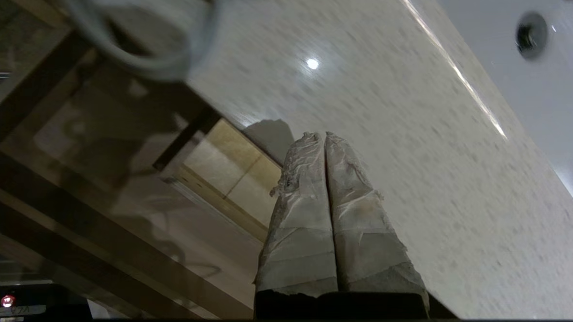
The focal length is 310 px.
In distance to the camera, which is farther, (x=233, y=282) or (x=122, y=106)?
(x=233, y=282)

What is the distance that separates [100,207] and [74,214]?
1.89 inches

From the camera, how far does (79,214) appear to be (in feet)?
2.114

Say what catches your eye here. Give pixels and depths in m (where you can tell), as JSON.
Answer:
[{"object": "drawer", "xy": [106, 146], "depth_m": 0.659}, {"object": "cord", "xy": [145, 60]}, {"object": "white sink basin", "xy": [554, 84]}]

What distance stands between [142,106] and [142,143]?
0.079 metres

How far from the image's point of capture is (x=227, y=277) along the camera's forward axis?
0.794 m

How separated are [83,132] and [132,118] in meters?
0.096

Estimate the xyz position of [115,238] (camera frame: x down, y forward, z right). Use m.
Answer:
(0.164, 0.668, -0.360)

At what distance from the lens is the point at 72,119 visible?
0.630 metres

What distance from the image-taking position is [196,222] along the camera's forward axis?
2.446 ft

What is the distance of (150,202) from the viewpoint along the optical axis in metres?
0.704

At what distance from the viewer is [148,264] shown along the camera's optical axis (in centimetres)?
67.8

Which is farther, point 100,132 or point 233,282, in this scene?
point 233,282

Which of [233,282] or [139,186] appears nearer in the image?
[139,186]

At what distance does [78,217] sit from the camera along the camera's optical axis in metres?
0.640

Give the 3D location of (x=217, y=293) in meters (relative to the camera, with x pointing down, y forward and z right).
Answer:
(0.327, 0.773, -0.169)

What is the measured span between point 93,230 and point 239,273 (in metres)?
0.346

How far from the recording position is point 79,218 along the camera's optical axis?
64.1 centimetres
